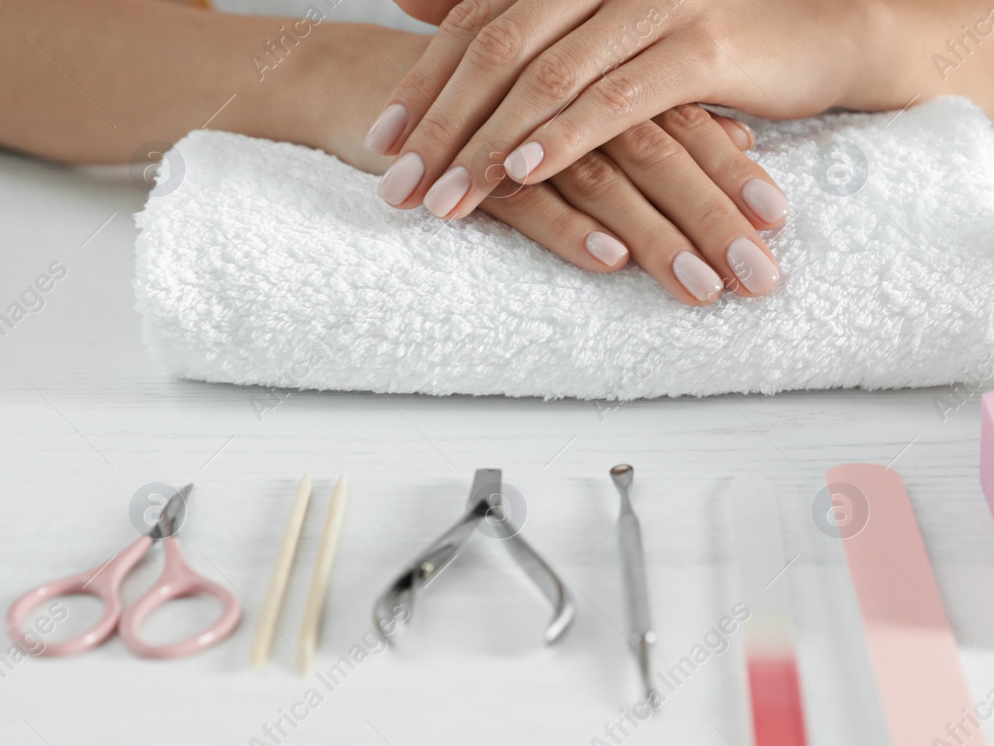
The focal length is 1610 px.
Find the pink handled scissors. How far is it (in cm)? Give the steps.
Pixel: (141, 607)
Opposite edges: (7, 629), (214, 582)
Size in pixels = √((214 - 7)² + (629 - 582)²) = 212 px
Actual size ≈ 6.3 cm
Distance = focal length · actual size / size in pixels = 1610 · 6.3 / 212 = 47.8 cm
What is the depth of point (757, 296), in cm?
57.4
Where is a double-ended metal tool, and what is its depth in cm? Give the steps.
Pixel: (634, 579)
Opposite edges: (620, 465), (653, 702)
Size in pixels = √((653 - 620)² + (702 - 465)²) = 239 px
Actual size ≈ 7.1 cm
Distance = focal length · actual size / size in pixels = 1610 · 7.1 / 239 = 47.8 cm
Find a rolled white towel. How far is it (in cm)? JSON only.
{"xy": [558, 324], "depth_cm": 56.8}
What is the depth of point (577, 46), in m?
0.63
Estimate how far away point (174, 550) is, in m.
0.49
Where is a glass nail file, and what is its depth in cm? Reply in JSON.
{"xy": [768, 627], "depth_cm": 46.6}
